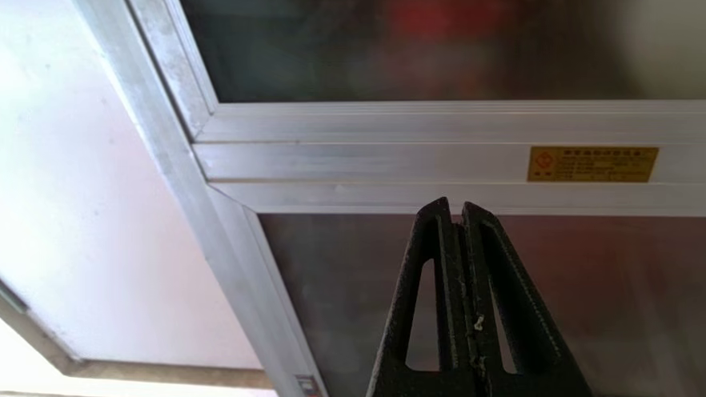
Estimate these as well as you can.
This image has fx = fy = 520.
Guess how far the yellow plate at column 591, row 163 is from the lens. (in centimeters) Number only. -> 36.0
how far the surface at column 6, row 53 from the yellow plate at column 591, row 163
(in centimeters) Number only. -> 70.1
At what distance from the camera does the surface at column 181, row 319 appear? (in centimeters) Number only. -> 105.5
